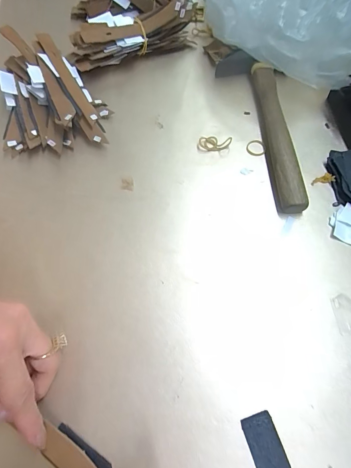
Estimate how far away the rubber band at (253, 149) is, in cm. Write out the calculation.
Edges: (245, 148), (264, 148)
True span ≈ 2.0 cm
Span in the image = 264 - 245 = 19 px
Focal length ≈ 280 px
Depth = focal length * true span / span in the image = 280 * 2.0 / 19 = 29.5 cm
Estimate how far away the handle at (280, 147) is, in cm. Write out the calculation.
Edges: (257, 62), (295, 215)
True span ≈ 16.4 cm
Span in the image = sqrt((295 - 257)^2 + (215 - 62)^2) = 158 px
Depth = focal length * true span / span in the image = 280 * 16.4 / 158 = 29.1 cm
